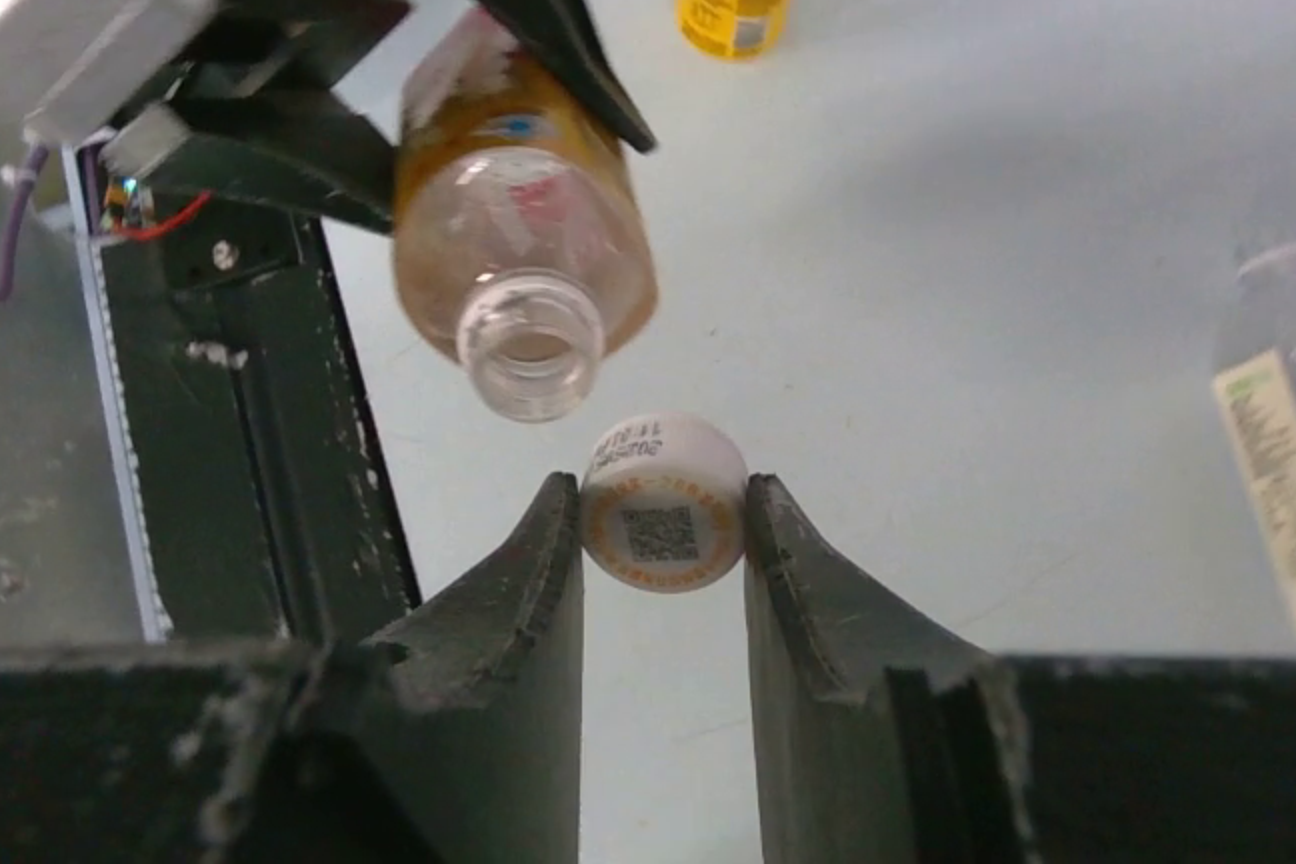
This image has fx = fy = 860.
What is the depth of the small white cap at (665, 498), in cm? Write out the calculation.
Real size ≈ 3.0 cm
Opposite edges: (665, 415), (665, 593)
Apparent size = 593 - 415 = 178 px
Distance = focal length · real size / apparent size = 860 · 3.0 / 178 = 14.5 cm
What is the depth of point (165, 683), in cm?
3.4
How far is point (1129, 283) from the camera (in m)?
0.50
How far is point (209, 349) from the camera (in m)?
0.47
